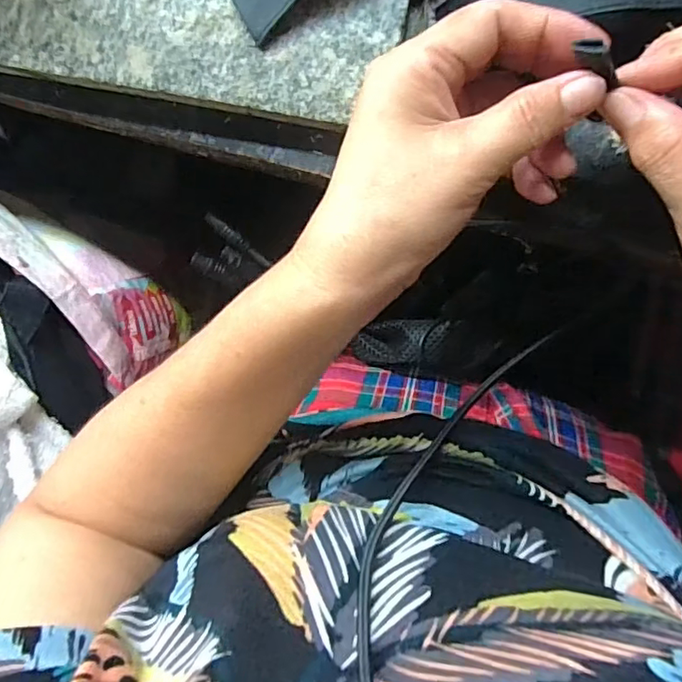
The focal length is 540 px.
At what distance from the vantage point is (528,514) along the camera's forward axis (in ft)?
0.96

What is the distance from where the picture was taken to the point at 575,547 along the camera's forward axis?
286mm

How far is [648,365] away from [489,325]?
140 mm

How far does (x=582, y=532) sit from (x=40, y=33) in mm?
376

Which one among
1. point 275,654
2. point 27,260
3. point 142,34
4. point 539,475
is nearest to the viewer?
point 275,654

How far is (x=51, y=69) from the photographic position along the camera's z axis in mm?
250

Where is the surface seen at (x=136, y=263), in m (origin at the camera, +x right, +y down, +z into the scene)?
(-0.179, -0.071, 0.454)

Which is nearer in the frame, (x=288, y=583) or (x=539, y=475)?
(x=288, y=583)

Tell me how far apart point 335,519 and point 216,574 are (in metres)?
0.06

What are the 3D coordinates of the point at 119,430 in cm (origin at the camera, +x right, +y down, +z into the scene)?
(-10.6, 4.0, 26.0)

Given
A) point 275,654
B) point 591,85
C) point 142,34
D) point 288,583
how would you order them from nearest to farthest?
point 591,85 → point 275,654 → point 288,583 → point 142,34

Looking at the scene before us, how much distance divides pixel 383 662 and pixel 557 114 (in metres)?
0.20

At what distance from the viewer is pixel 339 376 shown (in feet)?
1.27

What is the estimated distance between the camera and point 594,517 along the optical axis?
0.992 ft

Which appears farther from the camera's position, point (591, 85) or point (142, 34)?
point (142, 34)

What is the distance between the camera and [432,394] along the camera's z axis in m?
0.37

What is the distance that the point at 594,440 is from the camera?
1.199 ft

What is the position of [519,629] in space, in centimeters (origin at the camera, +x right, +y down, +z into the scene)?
(6.4, 10.2, 22.1)

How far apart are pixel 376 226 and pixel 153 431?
144mm

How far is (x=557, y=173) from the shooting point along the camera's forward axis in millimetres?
205

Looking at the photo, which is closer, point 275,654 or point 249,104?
point 275,654

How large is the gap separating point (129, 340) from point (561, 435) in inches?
12.07

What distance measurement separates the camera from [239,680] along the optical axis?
190 millimetres
